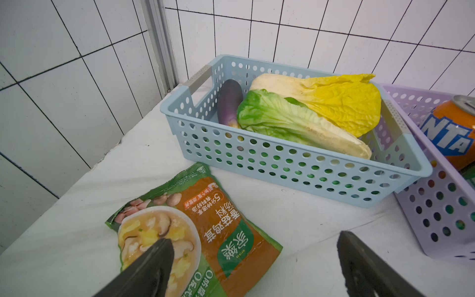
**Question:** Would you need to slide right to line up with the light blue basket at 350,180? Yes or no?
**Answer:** yes

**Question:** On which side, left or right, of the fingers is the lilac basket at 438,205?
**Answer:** right

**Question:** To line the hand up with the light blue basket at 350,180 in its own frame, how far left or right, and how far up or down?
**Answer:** right 11.5 cm, down 2.4 cm

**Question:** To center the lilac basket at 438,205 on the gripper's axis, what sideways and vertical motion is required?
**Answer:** right 20.3 cm, down 4.1 cm

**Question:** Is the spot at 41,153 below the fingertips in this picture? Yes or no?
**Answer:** no

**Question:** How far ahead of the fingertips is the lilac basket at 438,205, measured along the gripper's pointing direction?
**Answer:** approx. 6.9 cm

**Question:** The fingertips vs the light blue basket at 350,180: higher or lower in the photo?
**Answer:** lower

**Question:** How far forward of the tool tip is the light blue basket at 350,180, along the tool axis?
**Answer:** approx. 8.8 cm

